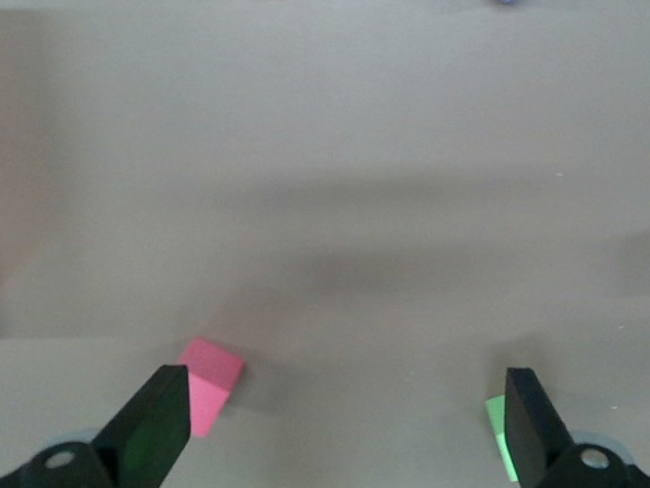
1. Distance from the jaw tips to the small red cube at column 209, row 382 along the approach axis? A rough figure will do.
Something like 34 cm.
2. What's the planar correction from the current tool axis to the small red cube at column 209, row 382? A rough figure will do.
It's 16 cm left and 17 cm down in the gripper's frame.
